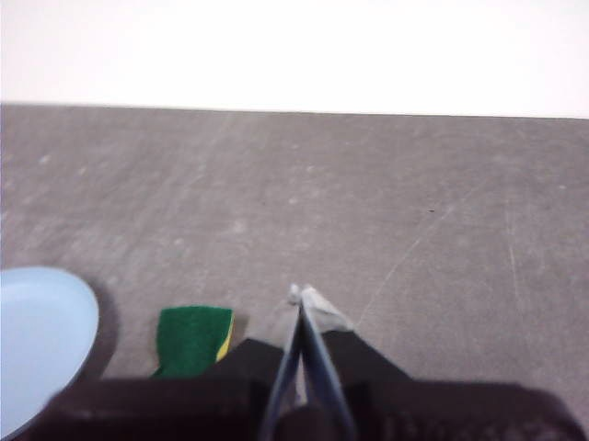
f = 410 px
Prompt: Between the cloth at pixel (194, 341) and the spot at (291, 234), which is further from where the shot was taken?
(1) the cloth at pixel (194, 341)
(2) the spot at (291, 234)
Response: (2)

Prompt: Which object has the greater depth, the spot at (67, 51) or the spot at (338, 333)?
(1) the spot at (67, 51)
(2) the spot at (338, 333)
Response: (1)

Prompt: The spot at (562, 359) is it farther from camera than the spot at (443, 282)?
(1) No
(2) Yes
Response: (1)

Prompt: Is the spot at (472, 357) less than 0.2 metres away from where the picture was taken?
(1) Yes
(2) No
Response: (2)

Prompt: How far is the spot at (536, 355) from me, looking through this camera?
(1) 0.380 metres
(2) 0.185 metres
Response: (1)

